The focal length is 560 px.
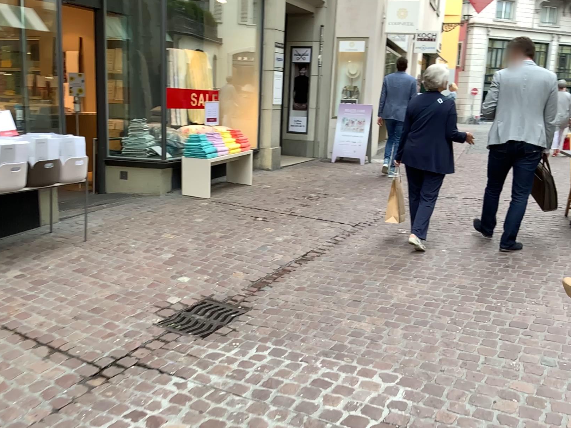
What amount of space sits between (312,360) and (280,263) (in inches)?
67.7

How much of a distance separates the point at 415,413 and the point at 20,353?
2.13m

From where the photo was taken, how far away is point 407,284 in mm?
4148

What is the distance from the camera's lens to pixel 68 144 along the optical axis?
469 cm

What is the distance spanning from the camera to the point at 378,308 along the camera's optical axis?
371 centimetres

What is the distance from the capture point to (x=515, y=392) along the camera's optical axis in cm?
265

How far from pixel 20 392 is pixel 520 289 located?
3218 millimetres

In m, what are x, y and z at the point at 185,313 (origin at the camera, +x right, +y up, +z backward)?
(-0.66, -0.66, -3.68)

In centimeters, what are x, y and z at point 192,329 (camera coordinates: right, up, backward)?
(-57, -71, -345)

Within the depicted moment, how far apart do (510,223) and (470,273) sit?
821mm

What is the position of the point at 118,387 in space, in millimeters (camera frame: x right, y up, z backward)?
(-832, -868, -2792)

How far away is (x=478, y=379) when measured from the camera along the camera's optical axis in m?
2.77

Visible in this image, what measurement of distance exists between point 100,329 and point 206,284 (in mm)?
951

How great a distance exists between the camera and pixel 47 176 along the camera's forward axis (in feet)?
14.8

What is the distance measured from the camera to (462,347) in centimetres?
311

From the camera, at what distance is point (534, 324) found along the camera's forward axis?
11.2 feet

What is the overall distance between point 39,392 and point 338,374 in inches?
58.3

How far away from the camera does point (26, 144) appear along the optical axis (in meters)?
4.27
